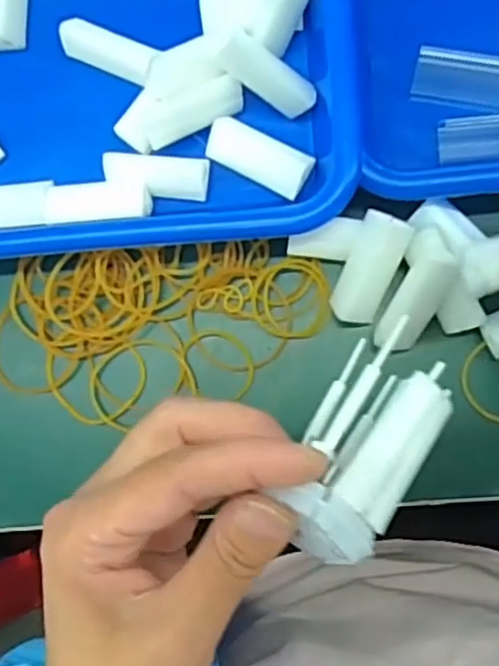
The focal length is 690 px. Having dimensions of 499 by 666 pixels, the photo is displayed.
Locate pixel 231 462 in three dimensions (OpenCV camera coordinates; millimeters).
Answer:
(-5, 36, 191)

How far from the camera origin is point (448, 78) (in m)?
0.306

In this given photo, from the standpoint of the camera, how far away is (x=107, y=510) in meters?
0.196

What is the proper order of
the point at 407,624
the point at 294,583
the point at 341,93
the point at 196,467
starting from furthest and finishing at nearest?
1. the point at 294,583
2. the point at 407,624
3. the point at 341,93
4. the point at 196,467

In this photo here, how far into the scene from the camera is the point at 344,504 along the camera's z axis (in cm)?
19.5

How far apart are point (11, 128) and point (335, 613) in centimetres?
28.2

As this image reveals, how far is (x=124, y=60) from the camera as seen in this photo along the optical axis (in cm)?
31.8

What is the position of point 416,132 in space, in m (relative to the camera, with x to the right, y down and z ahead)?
(0.074, -0.089, 0.308)

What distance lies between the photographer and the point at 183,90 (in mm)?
292

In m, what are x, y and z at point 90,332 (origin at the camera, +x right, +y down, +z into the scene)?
(-0.073, 0.000, 0.310)

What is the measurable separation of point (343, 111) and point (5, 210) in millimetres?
156

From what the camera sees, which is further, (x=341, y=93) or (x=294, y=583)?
(x=294, y=583)

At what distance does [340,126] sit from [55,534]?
192mm

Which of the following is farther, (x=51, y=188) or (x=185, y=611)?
(x=51, y=188)

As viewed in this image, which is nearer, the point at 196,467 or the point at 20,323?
the point at 196,467

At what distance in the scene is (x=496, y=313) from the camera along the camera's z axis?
0.291 meters

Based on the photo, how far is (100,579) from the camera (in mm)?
202

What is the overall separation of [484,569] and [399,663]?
0.116 metres

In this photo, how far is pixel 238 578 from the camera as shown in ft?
0.663

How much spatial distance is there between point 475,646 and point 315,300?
0.521 feet

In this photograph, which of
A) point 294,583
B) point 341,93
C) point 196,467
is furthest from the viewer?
point 294,583

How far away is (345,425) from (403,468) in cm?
2.1

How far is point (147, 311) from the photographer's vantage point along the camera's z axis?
1.020 ft
